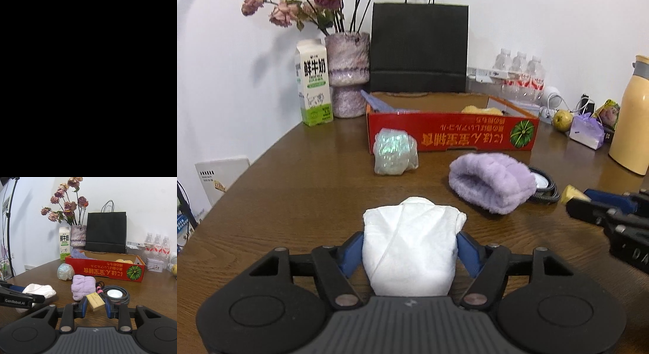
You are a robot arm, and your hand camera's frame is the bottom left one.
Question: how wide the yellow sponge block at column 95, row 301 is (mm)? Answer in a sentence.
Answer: Edge to edge, the yellow sponge block at column 95, row 301 spans 20 millimetres.

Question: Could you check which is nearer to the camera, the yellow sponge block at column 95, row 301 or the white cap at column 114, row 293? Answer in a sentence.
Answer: Weighing the yellow sponge block at column 95, row 301 against the white cap at column 114, row 293 for camera distance, the nearer is the yellow sponge block.

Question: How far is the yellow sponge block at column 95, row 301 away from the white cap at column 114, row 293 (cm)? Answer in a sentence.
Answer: The segment joining the yellow sponge block at column 95, row 301 and the white cap at column 114, row 293 has a length of 12 centimetres.

